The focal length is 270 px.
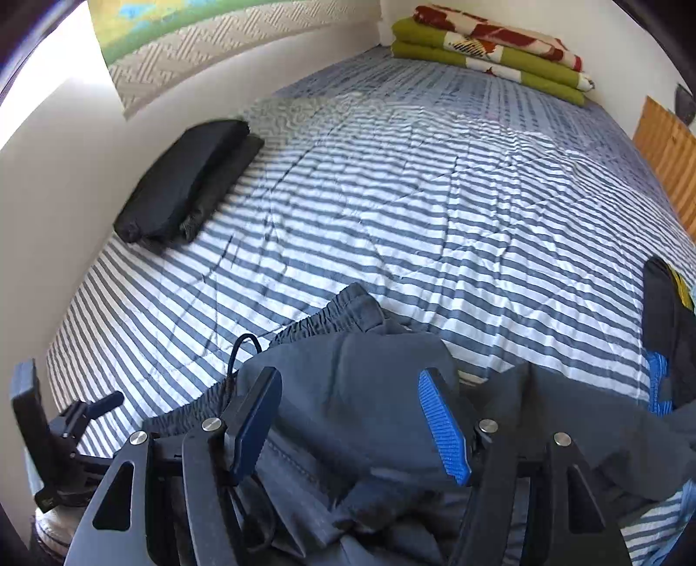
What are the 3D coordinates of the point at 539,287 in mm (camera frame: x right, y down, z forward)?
(203, -15, 238)

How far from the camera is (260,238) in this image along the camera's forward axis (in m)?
0.319

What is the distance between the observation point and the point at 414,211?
0.307 metres

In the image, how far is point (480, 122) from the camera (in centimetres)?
41.7

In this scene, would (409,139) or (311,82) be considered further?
(311,82)

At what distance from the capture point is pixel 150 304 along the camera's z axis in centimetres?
30.4

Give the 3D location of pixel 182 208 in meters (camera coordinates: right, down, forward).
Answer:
(-0.245, -0.135, 0.324)

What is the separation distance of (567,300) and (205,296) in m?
0.419

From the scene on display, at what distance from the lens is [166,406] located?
233mm

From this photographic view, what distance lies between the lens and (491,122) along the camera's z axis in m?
0.418

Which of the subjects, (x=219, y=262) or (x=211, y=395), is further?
(x=219, y=262)

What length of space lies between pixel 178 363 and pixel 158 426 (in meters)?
0.079

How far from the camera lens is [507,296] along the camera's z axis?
0.785 feet

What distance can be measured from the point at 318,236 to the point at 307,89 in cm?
65.3

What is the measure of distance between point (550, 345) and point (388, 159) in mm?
332

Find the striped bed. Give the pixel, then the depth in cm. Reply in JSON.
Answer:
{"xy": [435, 209], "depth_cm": 30.4}

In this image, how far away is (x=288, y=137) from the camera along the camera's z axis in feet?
1.467

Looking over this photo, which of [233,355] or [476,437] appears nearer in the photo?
[476,437]
